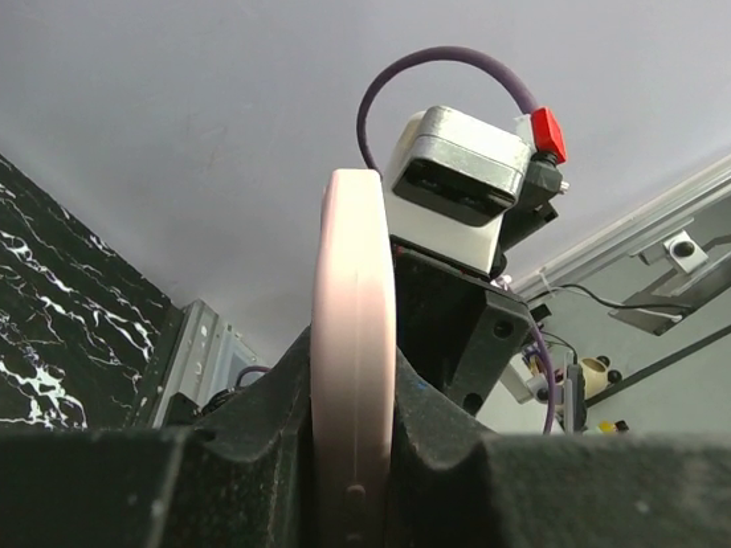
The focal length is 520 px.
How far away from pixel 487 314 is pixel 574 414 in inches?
23.45

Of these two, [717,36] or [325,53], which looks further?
[717,36]

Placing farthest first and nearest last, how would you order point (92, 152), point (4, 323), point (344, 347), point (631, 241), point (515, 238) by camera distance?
point (631, 241) → point (92, 152) → point (4, 323) → point (515, 238) → point (344, 347)

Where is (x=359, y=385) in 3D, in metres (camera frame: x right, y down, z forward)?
(-0.001, 0.018, 0.083)

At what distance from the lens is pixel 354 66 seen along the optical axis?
0.608m

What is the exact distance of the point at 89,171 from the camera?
0.652 m

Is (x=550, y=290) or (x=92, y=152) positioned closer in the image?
(x=92, y=152)

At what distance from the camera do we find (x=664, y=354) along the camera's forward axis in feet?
9.204

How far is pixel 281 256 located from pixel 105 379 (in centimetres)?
29.5

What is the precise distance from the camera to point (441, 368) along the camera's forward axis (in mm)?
225

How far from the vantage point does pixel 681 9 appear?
61.4 cm

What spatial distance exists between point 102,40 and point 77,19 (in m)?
0.031

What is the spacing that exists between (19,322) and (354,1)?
48.3cm

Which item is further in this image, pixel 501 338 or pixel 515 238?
pixel 515 238

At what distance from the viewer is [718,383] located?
100.55 inches

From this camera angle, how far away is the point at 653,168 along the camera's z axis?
74.3 cm

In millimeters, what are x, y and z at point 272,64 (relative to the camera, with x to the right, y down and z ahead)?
(-108, -243, 598)

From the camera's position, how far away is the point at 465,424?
0.081 metres

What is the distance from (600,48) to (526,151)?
1.770 ft

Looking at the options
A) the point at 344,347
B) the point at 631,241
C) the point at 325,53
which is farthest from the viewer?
the point at 631,241

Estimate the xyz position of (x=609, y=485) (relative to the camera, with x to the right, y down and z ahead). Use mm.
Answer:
(15, 13, 32)

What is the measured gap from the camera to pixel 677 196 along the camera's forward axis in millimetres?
755

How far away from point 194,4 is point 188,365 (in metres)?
0.441
